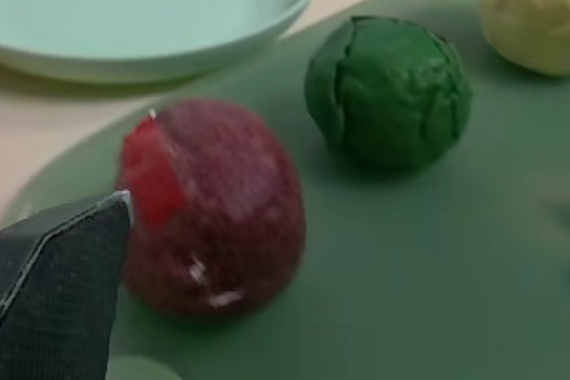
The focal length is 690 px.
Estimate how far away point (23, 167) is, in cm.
24.3
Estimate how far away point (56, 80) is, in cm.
28.9
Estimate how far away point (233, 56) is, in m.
0.299
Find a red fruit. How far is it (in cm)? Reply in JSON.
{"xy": [212, 207], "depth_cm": 17.1}
